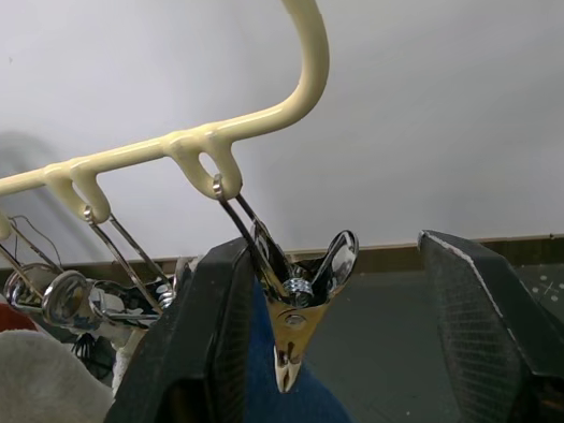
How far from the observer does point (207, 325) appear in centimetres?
6.8

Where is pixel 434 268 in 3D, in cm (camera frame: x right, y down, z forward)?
(3.6, 1.4, 9.8)

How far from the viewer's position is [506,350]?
6.3 centimetres

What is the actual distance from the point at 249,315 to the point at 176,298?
0.022m

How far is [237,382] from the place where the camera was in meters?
0.076

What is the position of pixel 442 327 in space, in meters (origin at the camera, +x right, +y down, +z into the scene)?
(0.036, 0.026, 0.093)

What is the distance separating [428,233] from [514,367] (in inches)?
1.77

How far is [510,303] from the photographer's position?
68 mm

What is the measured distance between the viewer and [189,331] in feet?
0.221

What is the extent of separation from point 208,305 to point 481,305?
0.047 meters

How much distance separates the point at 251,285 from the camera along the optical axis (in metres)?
0.099

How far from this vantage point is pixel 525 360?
5.9 cm

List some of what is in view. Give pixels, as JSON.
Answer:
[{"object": "end clip", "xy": [298, 305]}]

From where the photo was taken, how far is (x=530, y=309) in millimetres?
66
